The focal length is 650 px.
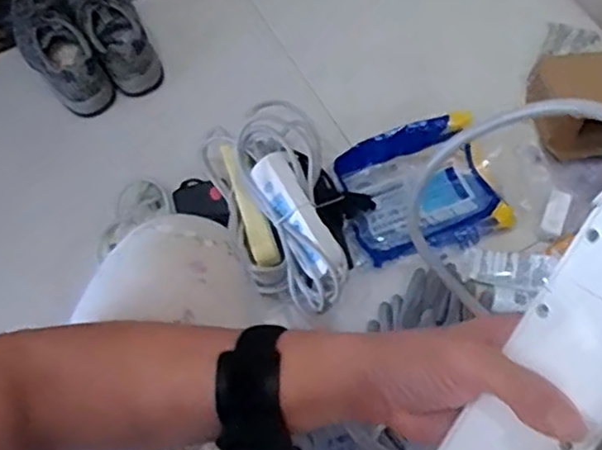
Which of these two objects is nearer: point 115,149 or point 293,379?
point 293,379

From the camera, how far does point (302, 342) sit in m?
0.359

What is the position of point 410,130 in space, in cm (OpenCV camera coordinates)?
(16.8, -14.6, 99.5)

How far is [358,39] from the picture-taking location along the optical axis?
4.154 ft

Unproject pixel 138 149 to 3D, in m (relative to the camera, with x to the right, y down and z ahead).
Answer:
(-0.304, -0.142, 1.217)

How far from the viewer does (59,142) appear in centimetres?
117.3

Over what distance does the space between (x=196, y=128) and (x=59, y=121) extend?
0.243 m

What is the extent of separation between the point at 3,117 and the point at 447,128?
2.505ft

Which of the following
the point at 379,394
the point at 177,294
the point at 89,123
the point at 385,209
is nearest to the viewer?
the point at 379,394

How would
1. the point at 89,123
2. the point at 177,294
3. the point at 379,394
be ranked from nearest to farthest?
the point at 379,394 < the point at 177,294 < the point at 89,123

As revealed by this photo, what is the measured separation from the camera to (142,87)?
3.720 feet

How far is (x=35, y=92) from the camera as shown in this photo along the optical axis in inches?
44.93

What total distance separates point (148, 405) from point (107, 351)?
0.130 ft

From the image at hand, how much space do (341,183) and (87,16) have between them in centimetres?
52.0

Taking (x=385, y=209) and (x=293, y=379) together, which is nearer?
(x=293, y=379)

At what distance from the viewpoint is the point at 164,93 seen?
3.827ft

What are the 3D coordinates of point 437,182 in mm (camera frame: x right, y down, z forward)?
(217, -68, 1027)

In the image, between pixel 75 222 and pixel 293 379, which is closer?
pixel 293 379

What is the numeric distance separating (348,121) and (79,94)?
19.88 inches

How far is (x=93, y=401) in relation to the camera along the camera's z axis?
1.186 feet

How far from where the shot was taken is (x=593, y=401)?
0.914 feet

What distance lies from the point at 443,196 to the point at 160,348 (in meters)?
0.728

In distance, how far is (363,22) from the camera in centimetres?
126.1
